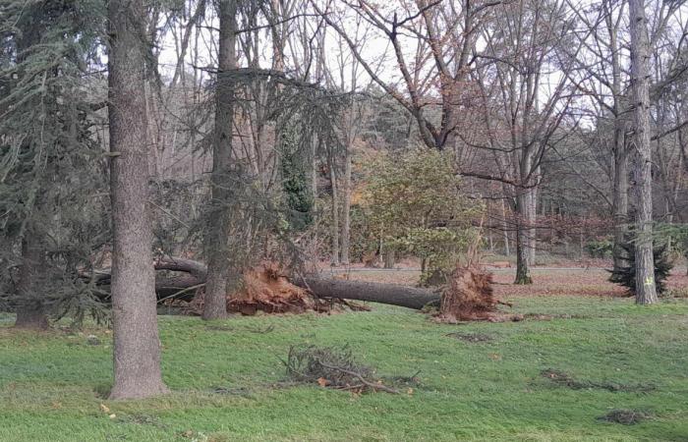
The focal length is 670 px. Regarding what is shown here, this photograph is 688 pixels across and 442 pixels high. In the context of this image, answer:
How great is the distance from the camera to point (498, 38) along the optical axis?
2625 centimetres

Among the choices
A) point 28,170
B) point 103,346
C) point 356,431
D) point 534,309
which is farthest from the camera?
point 534,309

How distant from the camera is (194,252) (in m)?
13.0

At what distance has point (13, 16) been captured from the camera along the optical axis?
6.36 meters

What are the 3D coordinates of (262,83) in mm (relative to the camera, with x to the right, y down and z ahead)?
(-1413, -2389, 11734)

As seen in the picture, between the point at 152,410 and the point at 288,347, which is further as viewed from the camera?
the point at 288,347

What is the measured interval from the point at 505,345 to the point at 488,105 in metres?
15.4

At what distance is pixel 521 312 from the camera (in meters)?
15.4

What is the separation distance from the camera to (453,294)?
556 inches

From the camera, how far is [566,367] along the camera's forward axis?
9578 millimetres

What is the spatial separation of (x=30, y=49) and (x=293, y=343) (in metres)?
6.41

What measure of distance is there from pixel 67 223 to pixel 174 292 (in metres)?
6.44

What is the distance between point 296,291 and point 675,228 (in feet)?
30.5

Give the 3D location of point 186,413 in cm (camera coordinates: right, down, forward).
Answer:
(-151, 184, 646)

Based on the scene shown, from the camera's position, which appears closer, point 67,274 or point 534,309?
point 67,274

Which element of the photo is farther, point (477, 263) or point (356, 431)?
point (477, 263)

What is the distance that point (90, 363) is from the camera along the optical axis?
896 cm

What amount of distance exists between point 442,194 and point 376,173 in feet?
7.25

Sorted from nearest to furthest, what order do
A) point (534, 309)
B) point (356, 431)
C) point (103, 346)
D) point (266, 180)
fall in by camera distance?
1. point (356, 431)
2. point (103, 346)
3. point (534, 309)
4. point (266, 180)

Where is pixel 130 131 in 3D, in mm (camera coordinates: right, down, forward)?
(-2264, -952, 7133)

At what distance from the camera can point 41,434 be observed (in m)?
5.61

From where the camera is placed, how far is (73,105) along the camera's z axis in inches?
249

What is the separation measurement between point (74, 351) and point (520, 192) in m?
19.3
